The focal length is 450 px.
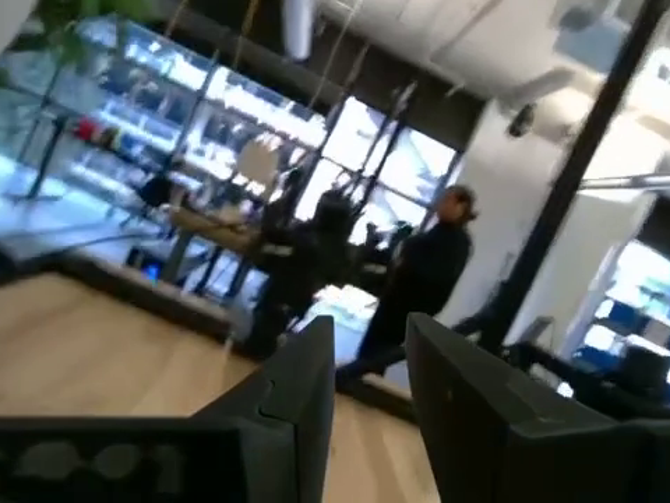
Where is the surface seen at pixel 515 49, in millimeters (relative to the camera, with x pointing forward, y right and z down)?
(3460, 1386, -1546)

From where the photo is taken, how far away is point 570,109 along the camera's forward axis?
13.222 feet

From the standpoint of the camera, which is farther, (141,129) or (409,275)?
(141,129)

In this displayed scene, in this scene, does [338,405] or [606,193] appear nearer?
[338,405]

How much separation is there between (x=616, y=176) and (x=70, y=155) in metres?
4.568

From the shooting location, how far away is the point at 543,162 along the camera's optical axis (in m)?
4.259

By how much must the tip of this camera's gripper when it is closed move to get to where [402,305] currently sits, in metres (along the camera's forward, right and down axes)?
(2.299, 0.351, 0.266)

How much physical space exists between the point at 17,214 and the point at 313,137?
2331 millimetres

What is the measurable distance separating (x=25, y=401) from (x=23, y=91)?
429.8 cm

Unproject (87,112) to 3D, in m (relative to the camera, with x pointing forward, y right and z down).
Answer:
(3.805, -2.095, -1.175)

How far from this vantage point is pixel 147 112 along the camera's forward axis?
384.8 cm

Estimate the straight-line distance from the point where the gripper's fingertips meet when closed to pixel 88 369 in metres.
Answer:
0.515

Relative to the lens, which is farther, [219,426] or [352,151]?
[352,151]

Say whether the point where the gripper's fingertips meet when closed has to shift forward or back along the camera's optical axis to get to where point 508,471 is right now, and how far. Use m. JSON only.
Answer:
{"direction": "back", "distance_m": 0.050}

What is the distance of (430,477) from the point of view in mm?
647

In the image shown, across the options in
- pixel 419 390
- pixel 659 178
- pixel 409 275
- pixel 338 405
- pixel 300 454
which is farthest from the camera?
pixel 659 178

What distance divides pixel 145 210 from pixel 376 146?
2002 mm

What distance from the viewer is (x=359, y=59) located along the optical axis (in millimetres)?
4067

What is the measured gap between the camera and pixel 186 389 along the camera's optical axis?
22.64 inches

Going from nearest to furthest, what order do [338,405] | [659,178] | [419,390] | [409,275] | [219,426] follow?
[219,426] → [419,390] → [338,405] → [409,275] → [659,178]

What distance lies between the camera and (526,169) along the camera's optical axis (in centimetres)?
425.6

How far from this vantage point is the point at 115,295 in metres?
0.767

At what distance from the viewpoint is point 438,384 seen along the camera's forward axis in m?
0.083

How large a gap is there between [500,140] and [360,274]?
4046 mm

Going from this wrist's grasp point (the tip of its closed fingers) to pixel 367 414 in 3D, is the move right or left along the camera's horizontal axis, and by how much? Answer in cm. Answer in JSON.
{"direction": "right", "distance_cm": 4.7}

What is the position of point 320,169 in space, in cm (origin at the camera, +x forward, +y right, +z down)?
(400.7, -12.9, -72.0)

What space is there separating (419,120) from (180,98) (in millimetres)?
2140
